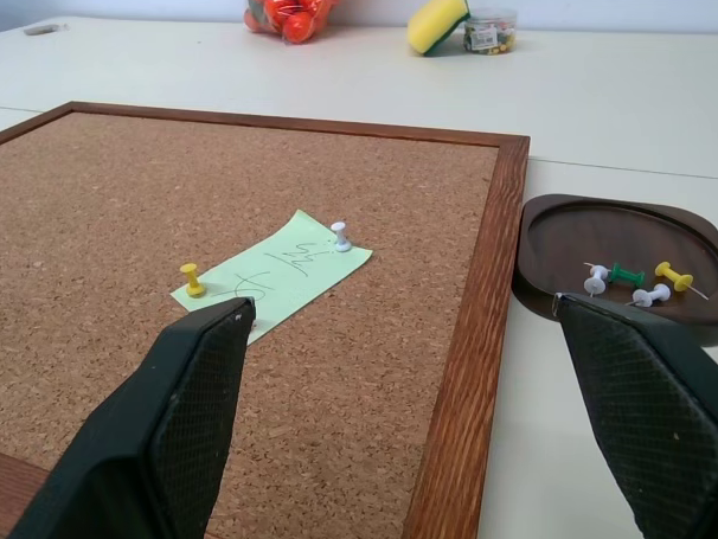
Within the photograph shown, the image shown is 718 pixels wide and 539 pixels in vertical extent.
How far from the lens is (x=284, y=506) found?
123 mm

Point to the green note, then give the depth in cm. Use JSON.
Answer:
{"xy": [275, 271], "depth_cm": 20.4}

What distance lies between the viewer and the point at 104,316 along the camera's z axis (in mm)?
186

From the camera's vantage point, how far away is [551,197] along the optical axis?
9.50 inches

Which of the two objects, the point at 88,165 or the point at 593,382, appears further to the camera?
the point at 88,165

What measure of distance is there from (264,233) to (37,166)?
19.3 cm

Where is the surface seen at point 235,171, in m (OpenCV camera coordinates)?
(-0.076, -0.061, 0.286)

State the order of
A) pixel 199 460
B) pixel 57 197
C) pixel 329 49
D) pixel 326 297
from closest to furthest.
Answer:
pixel 199 460 < pixel 326 297 < pixel 57 197 < pixel 329 49

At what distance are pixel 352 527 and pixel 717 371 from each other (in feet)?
0.30

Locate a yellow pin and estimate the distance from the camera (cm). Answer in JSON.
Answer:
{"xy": [193, 278], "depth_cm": 19.1}

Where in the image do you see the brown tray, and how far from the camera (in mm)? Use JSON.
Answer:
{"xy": [707, 296], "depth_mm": 183}

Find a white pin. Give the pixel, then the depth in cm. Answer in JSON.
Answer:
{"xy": [339, 230], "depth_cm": 20.9}

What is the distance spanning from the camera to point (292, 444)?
13.8 cm

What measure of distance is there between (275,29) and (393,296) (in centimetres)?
53.0

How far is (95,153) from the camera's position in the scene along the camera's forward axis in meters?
0.32

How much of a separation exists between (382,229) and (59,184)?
20.7cm

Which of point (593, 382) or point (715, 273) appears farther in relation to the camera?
point (715, 273)

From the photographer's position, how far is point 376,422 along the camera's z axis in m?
0.14

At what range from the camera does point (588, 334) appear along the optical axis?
8.8 centimetres

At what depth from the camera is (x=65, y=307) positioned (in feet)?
0.63

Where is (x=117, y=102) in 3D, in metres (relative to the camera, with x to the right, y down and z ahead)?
(-0.224, -0.155, 0.427)
